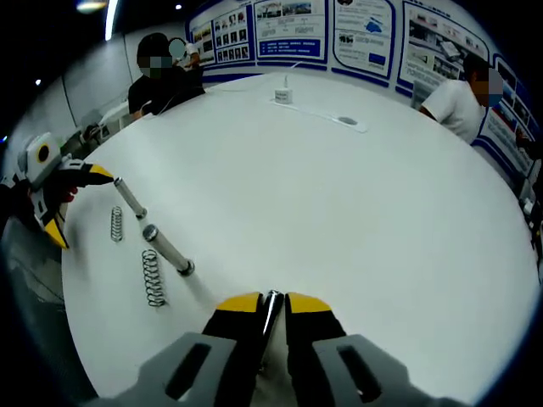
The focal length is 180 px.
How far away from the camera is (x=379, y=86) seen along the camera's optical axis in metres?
1.276

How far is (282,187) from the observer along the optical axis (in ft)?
0.631

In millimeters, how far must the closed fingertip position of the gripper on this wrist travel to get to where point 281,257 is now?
28

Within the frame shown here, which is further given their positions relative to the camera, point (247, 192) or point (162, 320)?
point (247, 192)

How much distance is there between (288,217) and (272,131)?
0.587 ft

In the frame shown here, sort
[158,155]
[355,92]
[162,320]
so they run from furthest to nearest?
[355,92], [158,155], [162,320]

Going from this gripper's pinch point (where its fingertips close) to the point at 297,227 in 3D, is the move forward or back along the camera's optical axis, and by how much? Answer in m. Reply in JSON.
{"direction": "forward", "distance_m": 0.033}

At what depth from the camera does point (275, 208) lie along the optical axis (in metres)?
0.174

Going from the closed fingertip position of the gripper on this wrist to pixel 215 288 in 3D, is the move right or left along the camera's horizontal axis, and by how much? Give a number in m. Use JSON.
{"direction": "left", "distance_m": 0.049}

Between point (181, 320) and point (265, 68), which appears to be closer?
point (181, 320)

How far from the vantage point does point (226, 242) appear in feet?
0.495

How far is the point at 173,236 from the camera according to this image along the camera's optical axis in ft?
0.511

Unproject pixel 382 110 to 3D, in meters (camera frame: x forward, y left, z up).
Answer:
(0.408, -0.325, 0.300)

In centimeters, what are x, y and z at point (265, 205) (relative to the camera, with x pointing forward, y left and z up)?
(17.7, 0.8, 0.4)

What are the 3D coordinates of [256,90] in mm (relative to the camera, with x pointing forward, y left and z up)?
(503, 60, 402)

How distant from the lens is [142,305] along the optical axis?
4.27 inches

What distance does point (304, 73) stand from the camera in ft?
5.745

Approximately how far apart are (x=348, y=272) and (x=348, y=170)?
13.3 cm

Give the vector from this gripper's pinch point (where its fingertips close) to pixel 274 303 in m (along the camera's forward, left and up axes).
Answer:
(-0.015, 0.004, -0.001)

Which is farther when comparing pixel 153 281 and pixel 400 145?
pixel 400 145

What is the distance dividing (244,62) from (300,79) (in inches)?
93.20

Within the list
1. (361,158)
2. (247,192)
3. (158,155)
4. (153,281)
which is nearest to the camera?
(153,281)

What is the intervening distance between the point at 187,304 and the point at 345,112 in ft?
1.504

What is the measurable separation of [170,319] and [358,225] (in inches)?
7.32

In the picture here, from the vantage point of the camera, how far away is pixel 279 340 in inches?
3.91

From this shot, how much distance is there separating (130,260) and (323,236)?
195 mm

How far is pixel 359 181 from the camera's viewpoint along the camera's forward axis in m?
0.197
